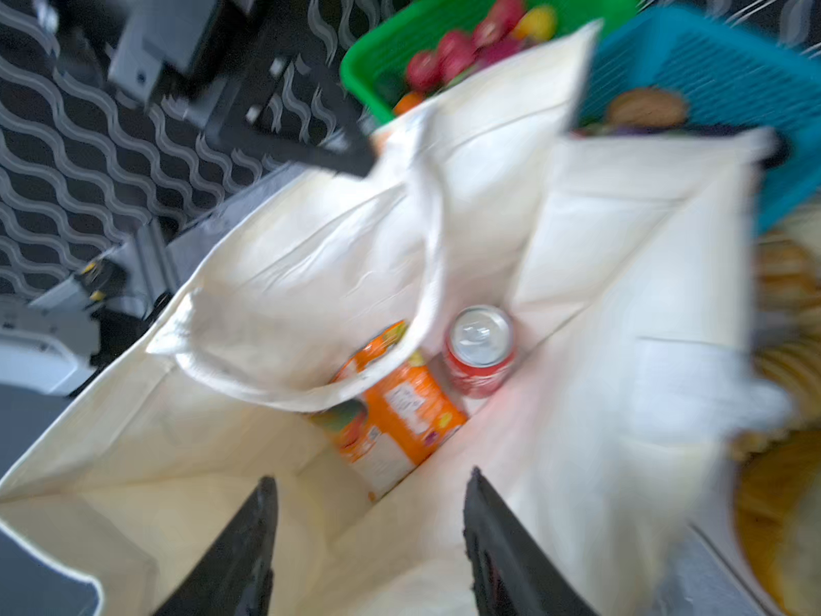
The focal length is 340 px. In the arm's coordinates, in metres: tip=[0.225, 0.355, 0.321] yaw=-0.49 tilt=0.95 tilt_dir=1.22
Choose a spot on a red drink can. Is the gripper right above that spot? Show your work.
Red drink can: at (480, 349)
Spot straight below the gripper: (418, 486)
Gap right in the image ≈ 0.064 m
Gap up in the image ≈ 0.100 m
Image right, in the arm's axes = (cos(yaw), sin(yaw)) = (cos(-0.49), sin(-0.49)) = (0.882, -0.471)
Image up, in the arm's axes = (-sin(yaw), cos(yaw)) = (0.471, 0.882)
Move = gap right · image right + gap up · image up = 0.064 · (0.882, -0.471) + 0.100 · (0.471, 0.882) = (0.104, 0.058) m
Target = tip + move = (0.225, 0.355) + (0.104, 0.058) = (0.329, 0.413) m
Length of the move = √(0.104² + 0.058²) = 0.119 m
Lined up (within 0.02 m)? 0.119 ≥ 0.02, so no
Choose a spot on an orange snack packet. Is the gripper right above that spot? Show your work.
Orange snack packet: at (397, 421)
Spot straight below the gripper: (418, 486)
Gap right in the image ≈ -0.018 m
Gap up in the image ≈ 0.054 m
Image right, in the arm's axes = (cos(yaw), sin(yaw)) = (cos(-0.49), sin(-0.49)) = (0.882, -0.471)
Image up, in the arm's axes = (-sin(yaw), cos(yaw)) = (0.471, 0.882)
Move = gap right · image right + gap up · image up = -0.018 · (0.882, -0.471) + 0.054 · (0.471, 0.882) = (0.010, 0.056) m
Target = tip + move = (0.225, 0.355) + (0.010, 0.056) = (0.235, 0.411) m
Length of the move = √(0.010² + 0.056²) = 0.057 m
Lined up (within 0.02 m)? 0.057 ≥ 0.02, so no
